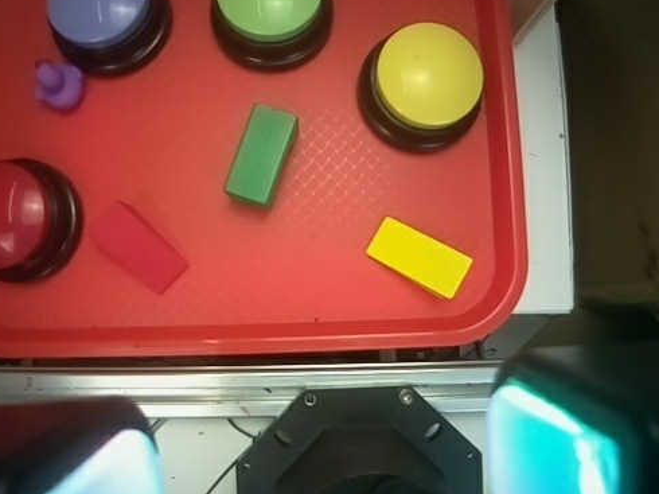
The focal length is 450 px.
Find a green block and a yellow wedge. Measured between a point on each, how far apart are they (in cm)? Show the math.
Green block: pixel (261, 156), depth ≈ 28.3 cm
Yellow wedge: pixel (420, 256), depth ≈ 29.6 cm
Offset in the image plane ≈ 12.2 cm
Depth offset = 29.6 − 28.3 = 1.3 cm
Straight-line distance = √(offset in the image plane² + depth offset²) = √(12.2² + 1.3²) = 12.3 cm
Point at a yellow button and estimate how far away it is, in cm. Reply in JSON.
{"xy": [422, 77], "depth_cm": 28.2}
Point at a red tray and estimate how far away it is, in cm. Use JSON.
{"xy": [319, 302], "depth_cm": 30.6}
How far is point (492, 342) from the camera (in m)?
0.33
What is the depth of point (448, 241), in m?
0.31
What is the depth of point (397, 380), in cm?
29.2
